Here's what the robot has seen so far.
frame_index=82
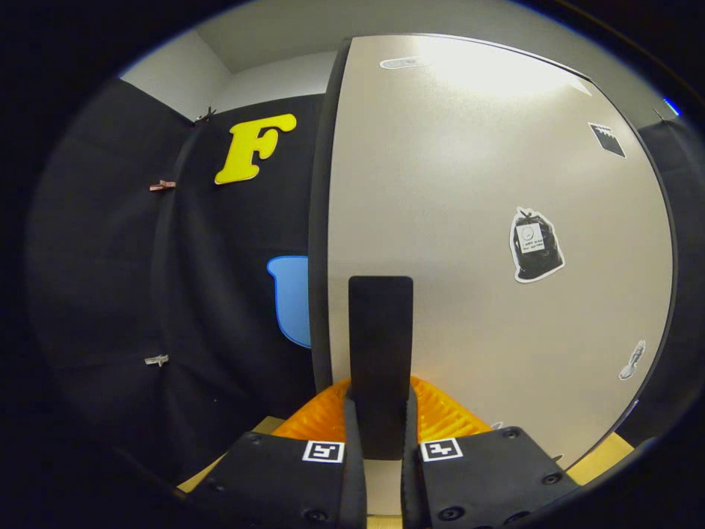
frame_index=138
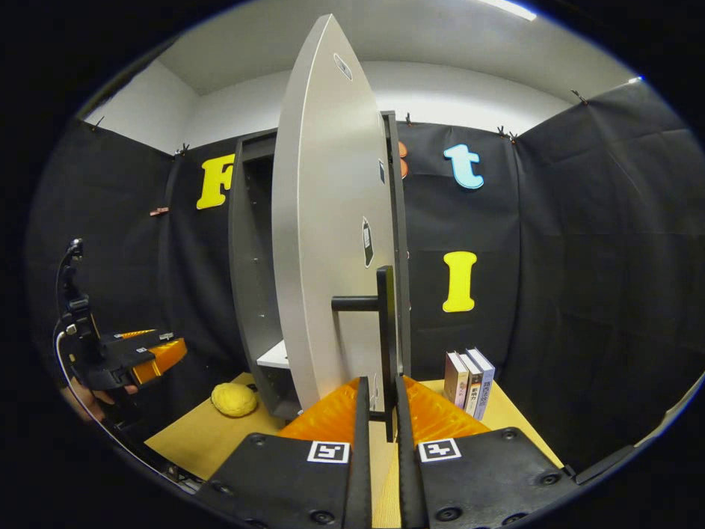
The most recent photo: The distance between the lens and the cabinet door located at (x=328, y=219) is 142 mm.
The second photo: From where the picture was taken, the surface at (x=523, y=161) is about 846 mm away.
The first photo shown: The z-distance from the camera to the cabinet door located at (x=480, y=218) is 106 mm.
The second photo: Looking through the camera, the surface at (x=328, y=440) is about 68 mm away.
